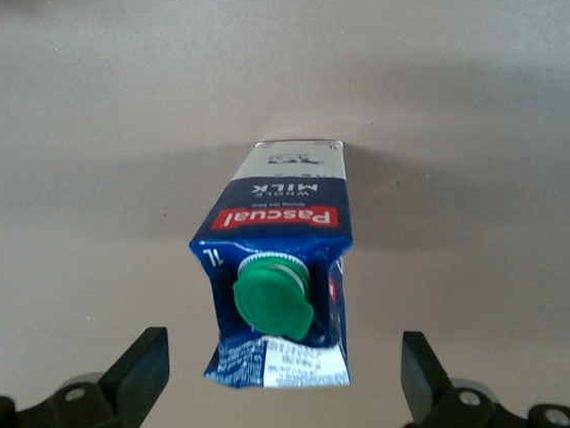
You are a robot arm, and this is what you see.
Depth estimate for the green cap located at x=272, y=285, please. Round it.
approximately 0.16 metres

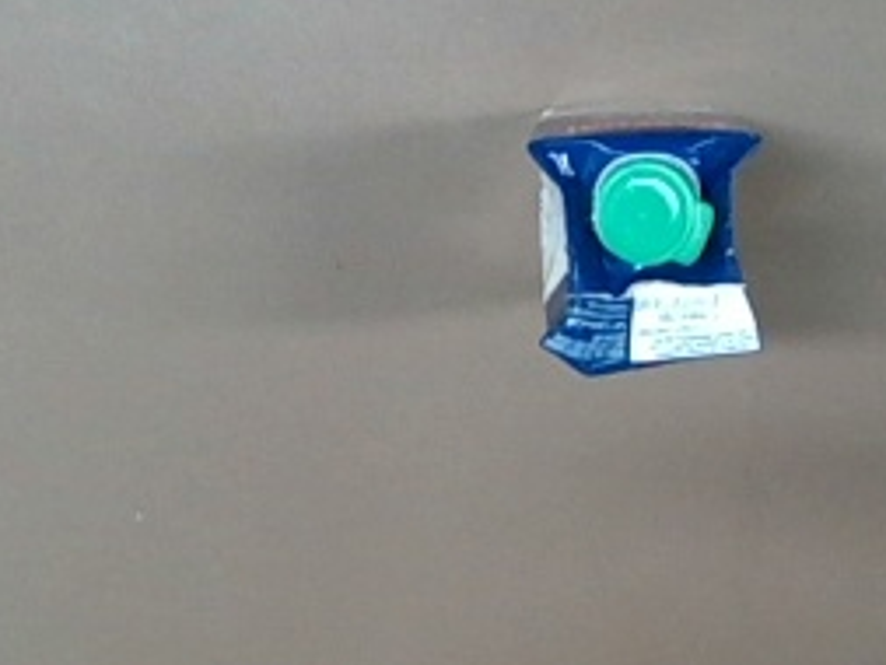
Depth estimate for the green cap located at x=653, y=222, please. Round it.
approximately 0.40 metres

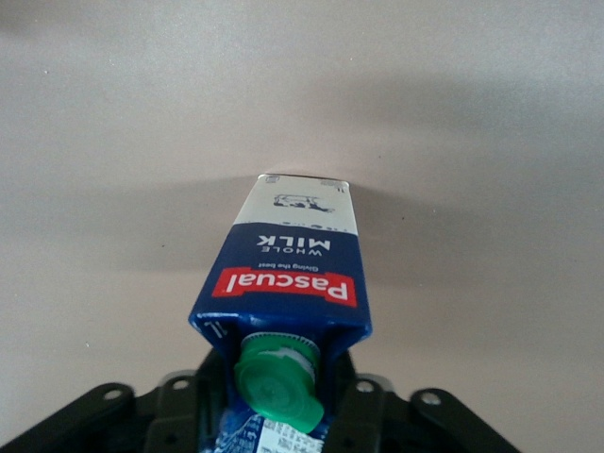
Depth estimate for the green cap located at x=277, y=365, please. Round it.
approximately 0.12 metres

